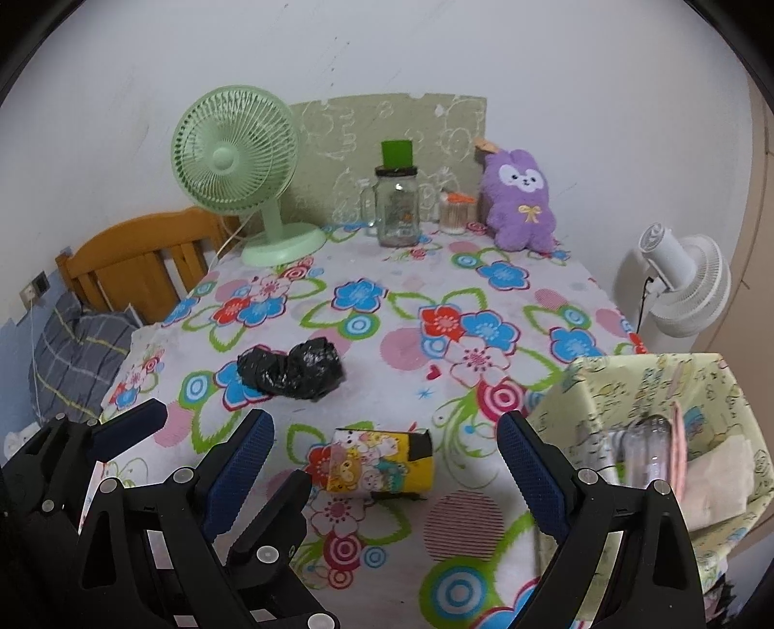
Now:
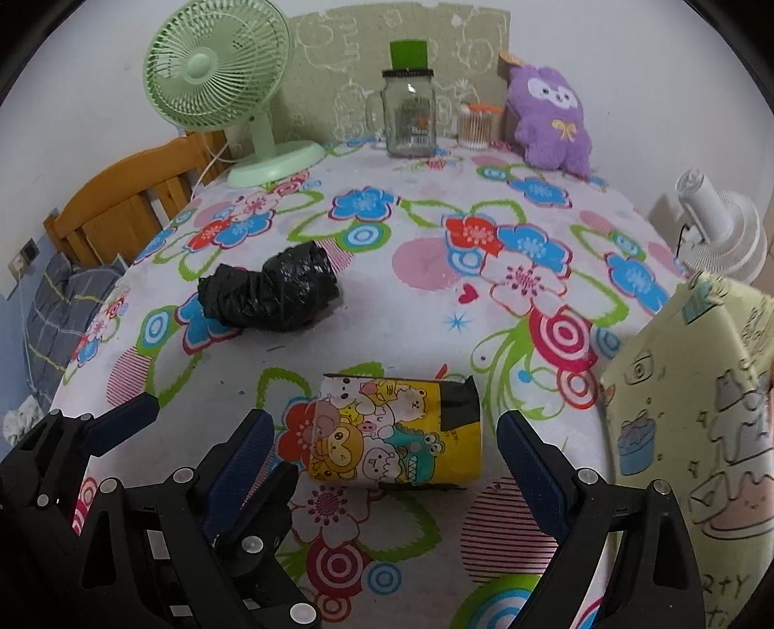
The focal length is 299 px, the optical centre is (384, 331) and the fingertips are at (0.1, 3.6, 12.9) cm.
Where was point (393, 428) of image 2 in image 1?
[379, 459]
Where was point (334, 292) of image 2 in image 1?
[339, 373]
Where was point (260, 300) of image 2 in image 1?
[287, 377]
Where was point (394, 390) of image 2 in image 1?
[380, 438]
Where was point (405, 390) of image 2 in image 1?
[387, 438]
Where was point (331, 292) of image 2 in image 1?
[337, 373]
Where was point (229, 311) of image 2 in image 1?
[264, 383]
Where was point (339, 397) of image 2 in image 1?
[346, 442]
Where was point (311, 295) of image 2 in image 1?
[325, 375]
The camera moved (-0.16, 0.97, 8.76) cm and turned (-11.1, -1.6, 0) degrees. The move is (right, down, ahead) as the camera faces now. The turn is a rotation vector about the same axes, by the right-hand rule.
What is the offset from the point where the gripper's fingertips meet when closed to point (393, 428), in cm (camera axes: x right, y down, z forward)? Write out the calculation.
Same point in image 1: (379, 459)
Lens distortion: too large to triangulate
Depth by eye ~ 12.0 cm
Right of the camera = (x - centre x) * depth / focal length = (393 - 384) * 12.0 / 299 = 0.4 cm
Down from the camera = (y - centre y) * depth / focal length = (428 - 331) * 12.0 / 299 = 3.9 cm
From the fingertips = (right, down, depth) - fingertips = (0.4, 3.9, 12.0) - (0.1, 3.6, 12.9) = (0.3, 0.3, -0.9) cm
Between the fingers? yes
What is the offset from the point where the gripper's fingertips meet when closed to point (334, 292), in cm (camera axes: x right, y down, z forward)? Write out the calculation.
Same point in image 1: (339, 373)
Lens distortion: small
Corrected for the turn = (339, 373) rotated by (11.1, 1.6, 0) degrees = (348, 315)
Parallax in y = 315 - 292 = 23 px
Pixels from centre = 315 - 331 = -16 px
Depth = (focal length * move down - pixels from centre * move ahead) / parallax = (299 * 0.97 - (-16) * 8.76) / 23 = (290.03 - (-140.16)) / 23 = 430.19 / 23 = 18.7 cm
Right of the camera = (x - centre x) * depth / focal length = (334 - 384) * 18.7 / 299 = -3.1 cm
Down from the camera = (y - centre y) * depth / focal length = (292 - 331) * 18.7 / 299 = -2.4 cm
From the fingertips = (right, down, depth) - fingertips = (-3.1, -2.4, 18.7) - (0.1, 3.6, 12.9) = (-3.2, -6.0, 5.8) cm
Between the fingers? no
